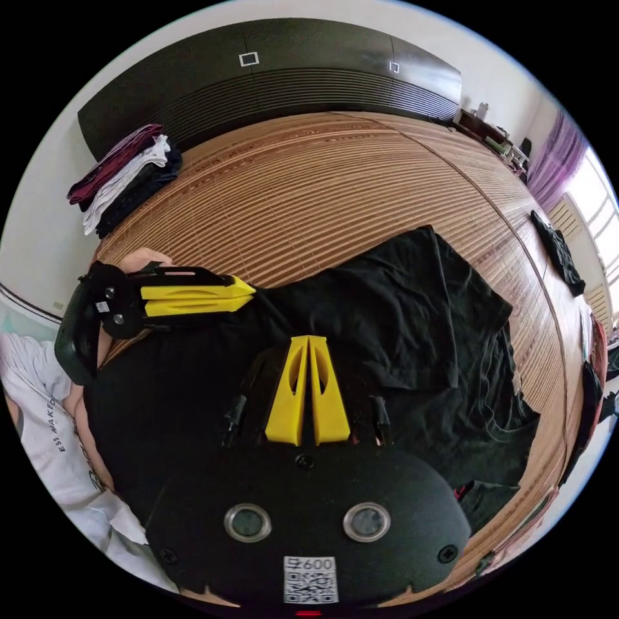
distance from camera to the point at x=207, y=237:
16 in
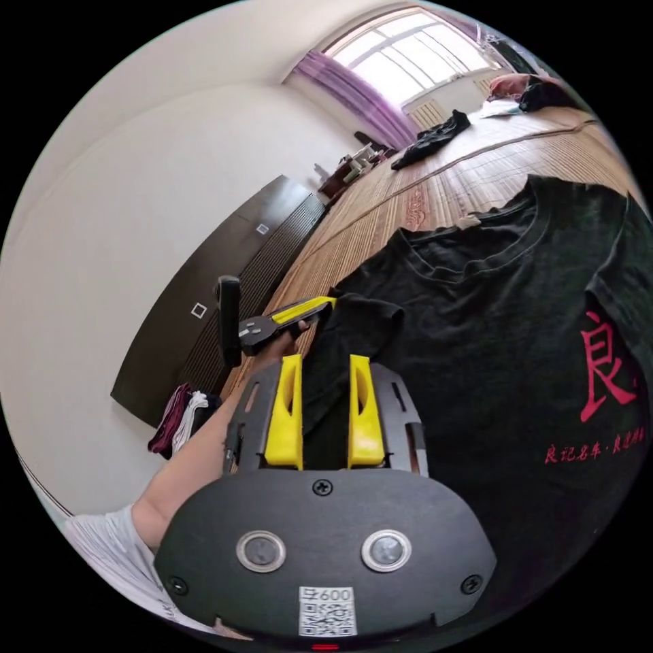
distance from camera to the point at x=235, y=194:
77 in
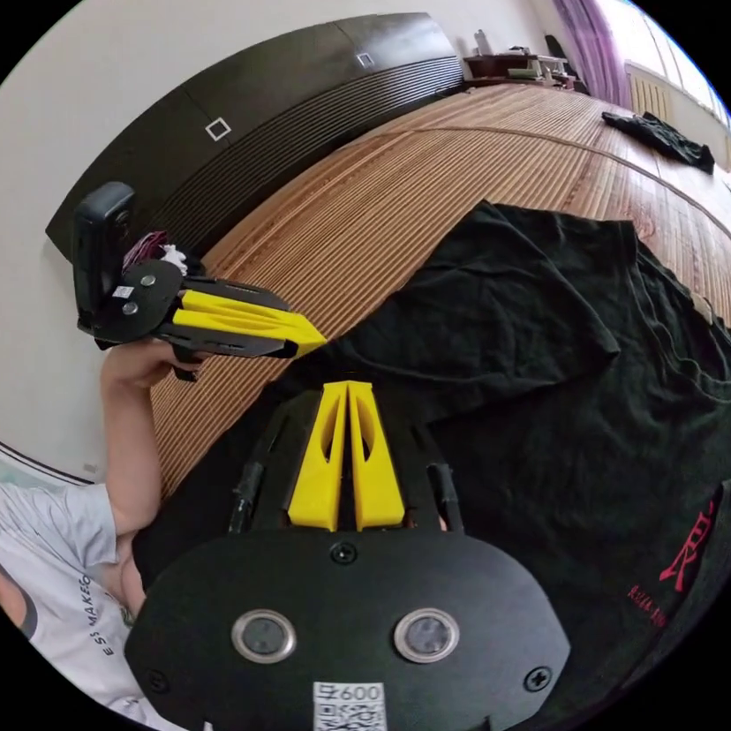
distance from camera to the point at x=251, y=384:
18 in
